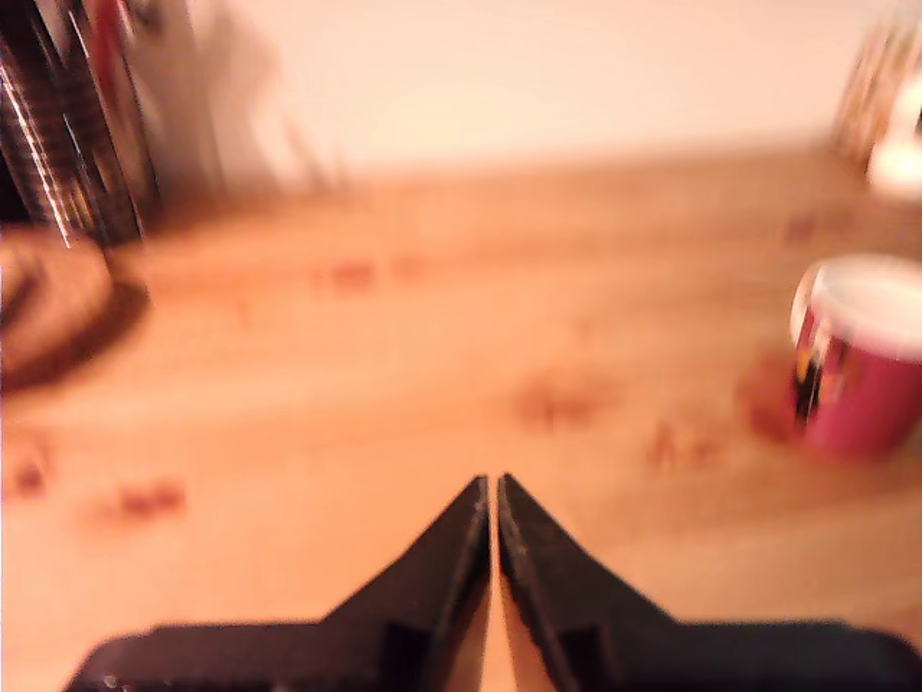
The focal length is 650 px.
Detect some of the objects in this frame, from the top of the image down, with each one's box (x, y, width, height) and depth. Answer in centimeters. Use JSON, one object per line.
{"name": "round wooden board", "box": [0, 226, 112, 153], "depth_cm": 43.6}
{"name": "pink mug", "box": [791, 255, 131, 199], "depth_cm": 34.1}
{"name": "white object", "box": [789, 255, 133, 107], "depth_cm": 39.2}

